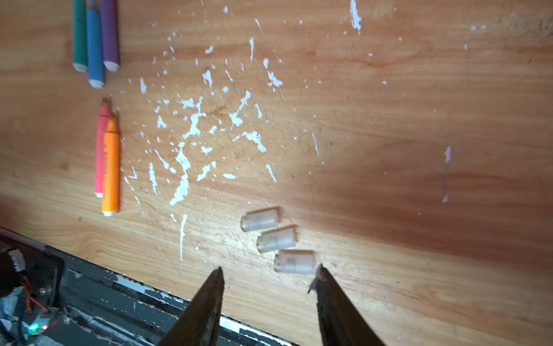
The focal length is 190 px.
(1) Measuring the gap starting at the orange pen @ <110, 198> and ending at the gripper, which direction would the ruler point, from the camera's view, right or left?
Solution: Right.
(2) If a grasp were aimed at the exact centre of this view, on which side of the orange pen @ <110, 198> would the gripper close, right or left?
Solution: Right.
